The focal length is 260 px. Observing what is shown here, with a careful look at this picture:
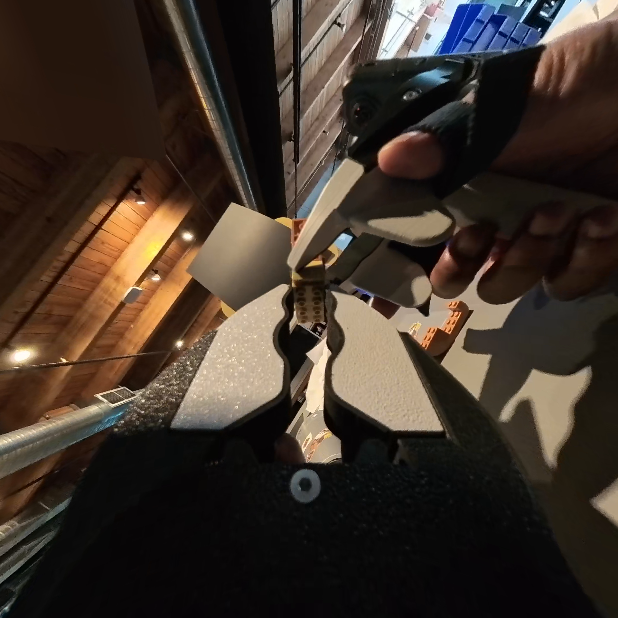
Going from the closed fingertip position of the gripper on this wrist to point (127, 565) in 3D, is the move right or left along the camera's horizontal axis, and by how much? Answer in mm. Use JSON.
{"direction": "left", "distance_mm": 27}

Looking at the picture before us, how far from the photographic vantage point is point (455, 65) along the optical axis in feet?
0.403

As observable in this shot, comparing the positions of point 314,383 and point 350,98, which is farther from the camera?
point 314,383

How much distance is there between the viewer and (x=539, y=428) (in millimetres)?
126

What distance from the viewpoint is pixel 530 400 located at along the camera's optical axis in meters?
0.139

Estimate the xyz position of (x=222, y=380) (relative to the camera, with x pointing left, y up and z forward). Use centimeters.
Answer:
(2.5, -2.1, 7.5)

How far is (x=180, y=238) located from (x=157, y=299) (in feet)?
3.804

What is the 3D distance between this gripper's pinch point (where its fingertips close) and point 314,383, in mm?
446

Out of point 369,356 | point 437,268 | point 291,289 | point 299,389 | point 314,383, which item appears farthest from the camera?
point 299,389

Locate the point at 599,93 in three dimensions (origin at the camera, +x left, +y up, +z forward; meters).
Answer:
(-0.105, 0.078, 0.094)

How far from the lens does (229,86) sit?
2745mm

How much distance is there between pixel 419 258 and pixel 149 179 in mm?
3964

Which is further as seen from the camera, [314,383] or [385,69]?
[314,383]

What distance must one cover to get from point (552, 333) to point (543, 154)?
98mm

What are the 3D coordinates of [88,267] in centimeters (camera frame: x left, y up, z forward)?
(265.6, 50.3, 312.6)

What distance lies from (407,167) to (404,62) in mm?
118

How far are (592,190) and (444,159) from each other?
0.242ft

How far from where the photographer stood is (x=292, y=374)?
314.9 cm

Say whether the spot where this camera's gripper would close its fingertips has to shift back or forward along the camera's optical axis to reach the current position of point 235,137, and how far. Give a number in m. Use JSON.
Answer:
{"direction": "forward", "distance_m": 2.712}

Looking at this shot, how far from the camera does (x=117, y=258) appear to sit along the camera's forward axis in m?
3.435

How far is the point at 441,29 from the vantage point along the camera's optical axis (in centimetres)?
455.2

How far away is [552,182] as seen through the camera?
4.77 inches

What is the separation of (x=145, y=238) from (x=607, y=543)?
422.8 cm

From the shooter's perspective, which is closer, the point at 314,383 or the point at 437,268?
the point at 437,268

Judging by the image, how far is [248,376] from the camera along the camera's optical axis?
0.249 ft

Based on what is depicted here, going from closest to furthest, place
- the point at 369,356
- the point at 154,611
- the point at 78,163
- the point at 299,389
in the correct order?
the point at 154,611 < the point at 369,356 < the point at 299,389 < the point at 78,163

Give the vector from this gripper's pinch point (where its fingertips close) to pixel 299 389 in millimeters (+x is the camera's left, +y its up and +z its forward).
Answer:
(65, -570, 1647)
